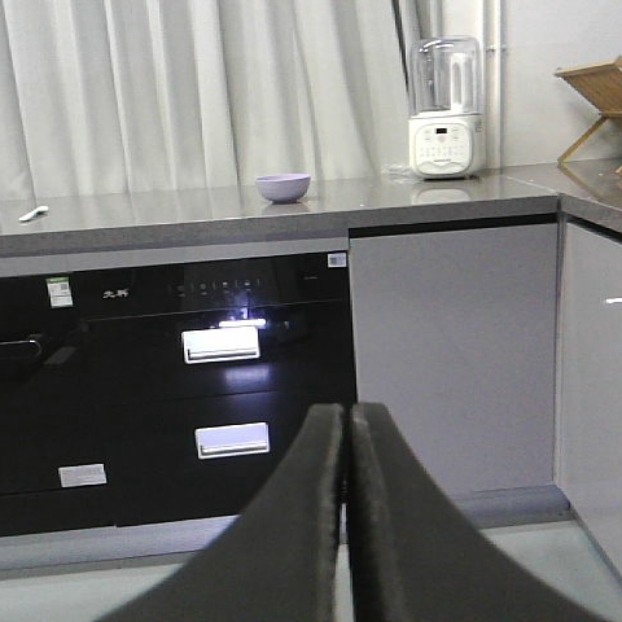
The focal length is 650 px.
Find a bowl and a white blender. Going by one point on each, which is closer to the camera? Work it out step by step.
Bowl: pixel (288, 187), depth ≈ 146.6 cm
White blender: pixel (446, 64), depth ≈ 171.6 cm
Depths: 146.6 < 171.6
Closer to the camera: bowl
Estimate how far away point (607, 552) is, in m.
1.298
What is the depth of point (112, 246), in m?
1.345
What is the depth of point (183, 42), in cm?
184.9
